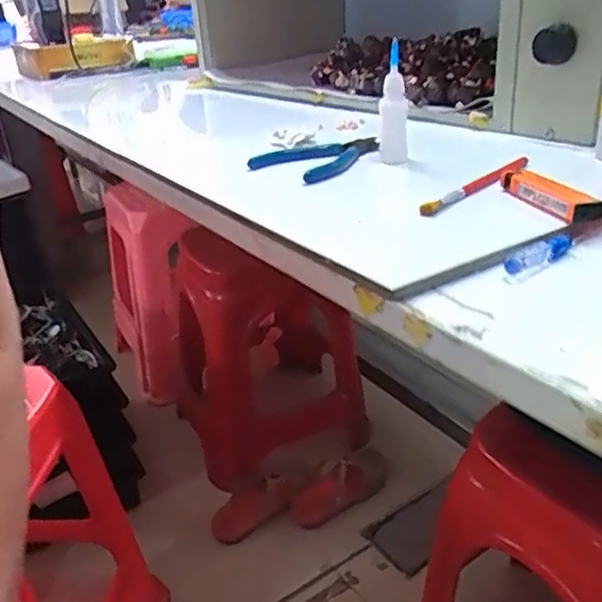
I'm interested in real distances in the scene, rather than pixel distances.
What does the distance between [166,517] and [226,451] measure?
16.8 cm

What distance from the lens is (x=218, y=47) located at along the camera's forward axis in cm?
96.8

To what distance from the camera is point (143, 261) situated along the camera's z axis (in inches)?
56.41

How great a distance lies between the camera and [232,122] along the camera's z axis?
97.1cm

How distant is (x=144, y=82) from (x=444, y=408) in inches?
35.16

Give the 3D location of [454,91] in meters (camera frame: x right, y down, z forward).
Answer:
(0.160, -0.217, 0.648)

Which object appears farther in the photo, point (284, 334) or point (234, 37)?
point (284, 334)

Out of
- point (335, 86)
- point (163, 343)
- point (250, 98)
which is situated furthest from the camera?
point (163, 343)

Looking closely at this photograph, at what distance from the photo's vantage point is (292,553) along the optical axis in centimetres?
111.7

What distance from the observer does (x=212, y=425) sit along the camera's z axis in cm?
127.2

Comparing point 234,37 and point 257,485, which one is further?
point 257,485

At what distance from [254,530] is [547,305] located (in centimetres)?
92.4

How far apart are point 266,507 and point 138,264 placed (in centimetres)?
63.0

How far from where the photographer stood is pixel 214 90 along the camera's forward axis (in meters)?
0.985

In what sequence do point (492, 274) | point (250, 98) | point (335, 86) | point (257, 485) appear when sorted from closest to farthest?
1. point (492, 274)
2. point (335, 86)
3. point (250, 98)
4. point (257, 485)

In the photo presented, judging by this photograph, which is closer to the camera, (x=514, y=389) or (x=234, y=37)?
(x=514, y=389)

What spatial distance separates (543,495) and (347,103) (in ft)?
1.610

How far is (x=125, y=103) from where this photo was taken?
1289 millimetres

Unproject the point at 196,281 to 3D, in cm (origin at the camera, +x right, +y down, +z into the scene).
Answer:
(-20.3, -3.7, 120.9)

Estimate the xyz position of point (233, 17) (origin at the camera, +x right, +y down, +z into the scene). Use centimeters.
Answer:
(-10.4, -43.4, 95.4)

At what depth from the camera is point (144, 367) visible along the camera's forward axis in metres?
1.557

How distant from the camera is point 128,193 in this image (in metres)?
1.438

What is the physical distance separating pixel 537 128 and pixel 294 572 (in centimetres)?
85.0
